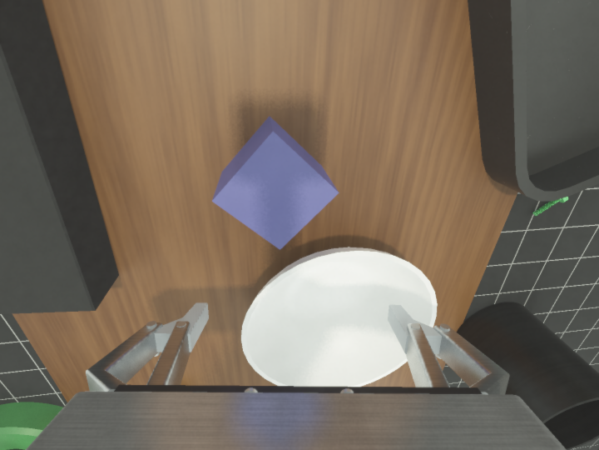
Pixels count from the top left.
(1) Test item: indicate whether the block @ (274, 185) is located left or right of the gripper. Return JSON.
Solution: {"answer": "left"}
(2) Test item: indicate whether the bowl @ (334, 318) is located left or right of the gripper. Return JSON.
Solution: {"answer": "right"}
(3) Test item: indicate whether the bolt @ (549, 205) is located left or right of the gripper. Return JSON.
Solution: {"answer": "right"}
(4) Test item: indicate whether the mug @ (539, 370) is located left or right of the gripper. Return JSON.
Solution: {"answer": "right"}
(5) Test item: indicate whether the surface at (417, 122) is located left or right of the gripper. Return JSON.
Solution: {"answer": "right"}
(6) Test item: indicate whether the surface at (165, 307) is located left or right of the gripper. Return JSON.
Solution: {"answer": "left"}
